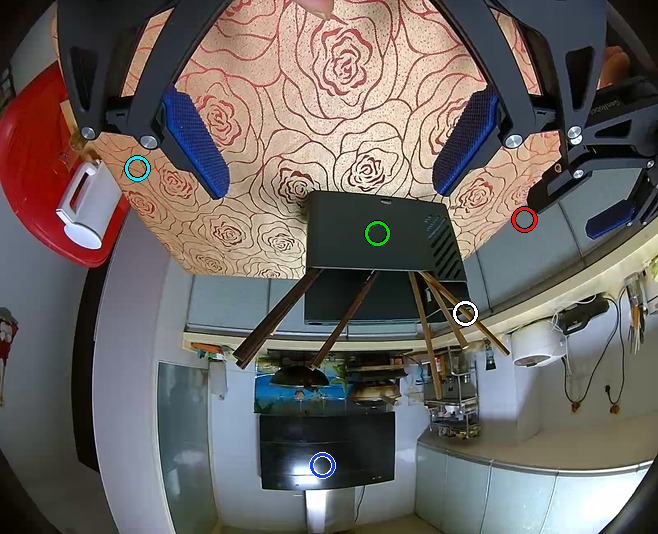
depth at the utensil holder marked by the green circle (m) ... 0.308
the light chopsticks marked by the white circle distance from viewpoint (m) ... 0.257
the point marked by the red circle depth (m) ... 0.651
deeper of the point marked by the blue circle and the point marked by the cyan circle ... point marked by the blue circle
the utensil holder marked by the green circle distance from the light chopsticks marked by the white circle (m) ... 0.143
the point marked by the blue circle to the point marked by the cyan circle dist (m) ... 1.630
